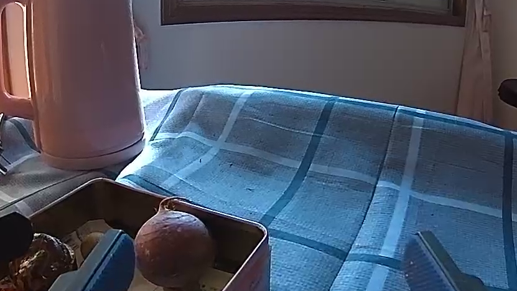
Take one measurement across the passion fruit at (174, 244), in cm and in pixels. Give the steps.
Physical size ≈ 5.0 cm
Edge pixels: (139, 229), (214, 263)
Apparent size = √((214 - 139)² + (263 - 229)²) = 82 px
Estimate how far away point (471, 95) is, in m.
2.14
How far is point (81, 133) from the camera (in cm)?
38.3
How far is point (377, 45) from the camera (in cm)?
171.7
